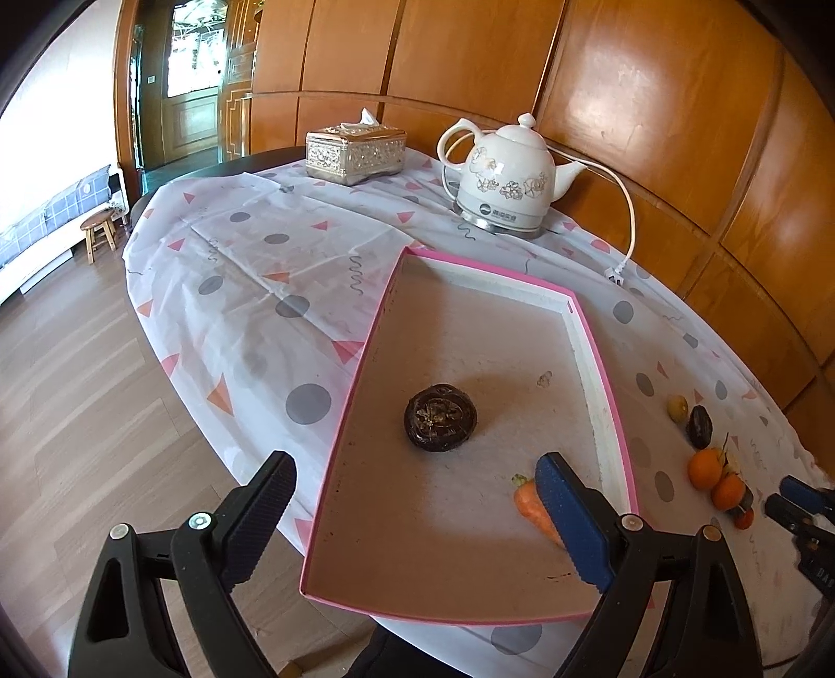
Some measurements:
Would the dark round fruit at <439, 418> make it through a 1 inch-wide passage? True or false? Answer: false
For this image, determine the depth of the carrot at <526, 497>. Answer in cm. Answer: approx. 16.6 centimeters
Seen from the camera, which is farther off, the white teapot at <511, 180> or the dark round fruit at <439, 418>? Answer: the white teapot
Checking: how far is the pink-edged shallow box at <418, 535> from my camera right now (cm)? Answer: approx. 15.9 centimeters
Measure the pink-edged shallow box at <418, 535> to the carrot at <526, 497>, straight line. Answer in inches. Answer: approx. 2.6 inches
